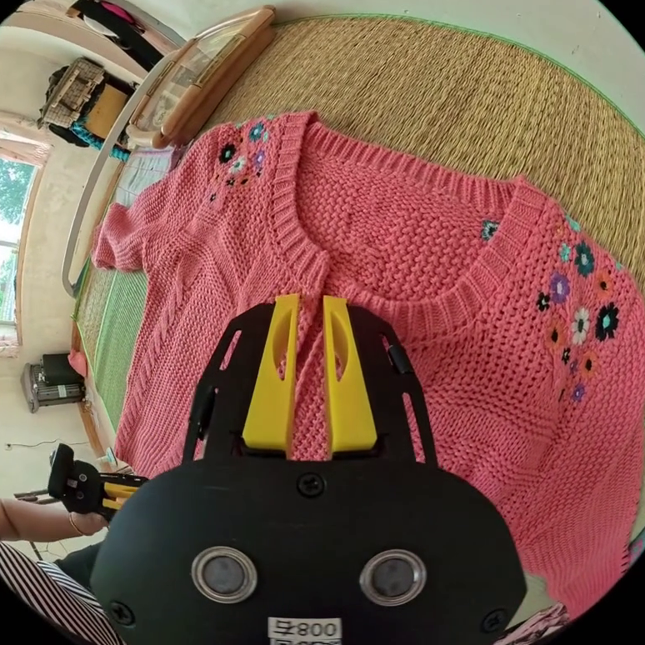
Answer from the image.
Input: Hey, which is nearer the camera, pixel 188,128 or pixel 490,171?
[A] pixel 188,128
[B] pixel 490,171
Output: [B] pixel 490,171
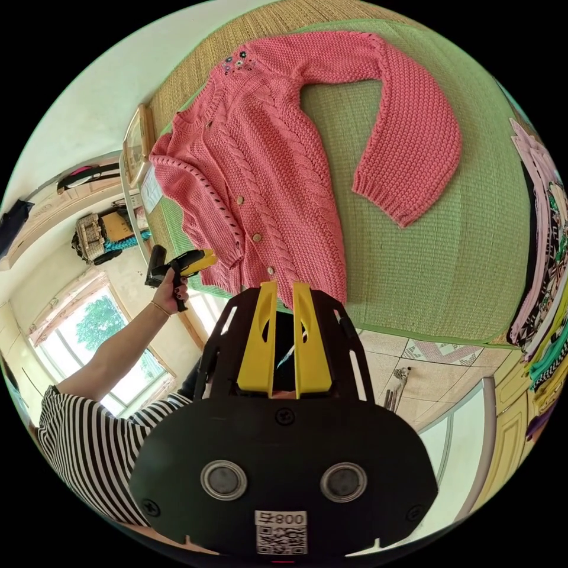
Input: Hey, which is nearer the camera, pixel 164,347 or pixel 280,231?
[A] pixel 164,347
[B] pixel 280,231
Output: [B] pixel 280,231
